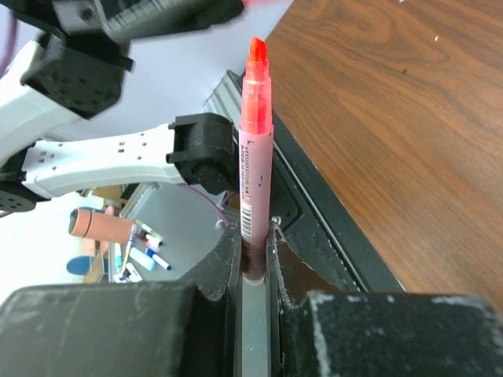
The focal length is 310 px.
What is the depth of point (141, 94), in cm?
61.7
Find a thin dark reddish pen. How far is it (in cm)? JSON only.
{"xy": [255, 165], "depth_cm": 10.3}
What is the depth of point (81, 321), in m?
0.03
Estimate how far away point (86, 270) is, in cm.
222.4
